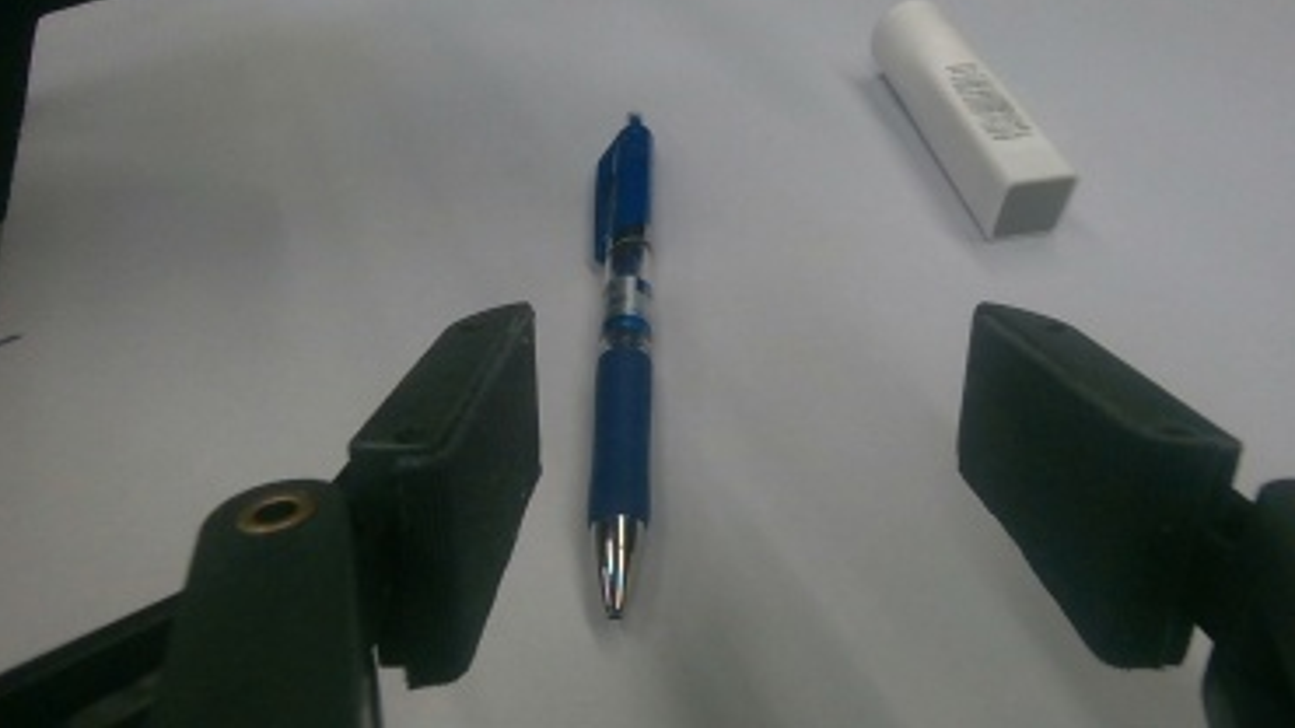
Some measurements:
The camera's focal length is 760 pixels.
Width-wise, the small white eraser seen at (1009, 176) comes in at 24 millimetres.
